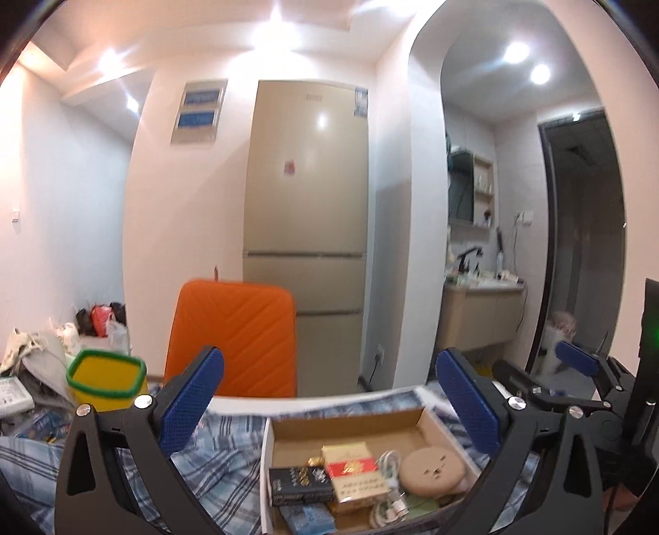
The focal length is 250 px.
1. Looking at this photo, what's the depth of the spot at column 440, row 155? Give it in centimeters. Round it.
118 centimeters
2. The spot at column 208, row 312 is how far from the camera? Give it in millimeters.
595 millimeters
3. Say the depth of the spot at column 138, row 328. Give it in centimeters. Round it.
135 centimeters
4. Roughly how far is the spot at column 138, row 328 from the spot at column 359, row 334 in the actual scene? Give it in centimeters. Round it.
146 centimeters
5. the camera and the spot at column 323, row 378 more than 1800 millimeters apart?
no
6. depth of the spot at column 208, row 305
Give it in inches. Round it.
24 inches
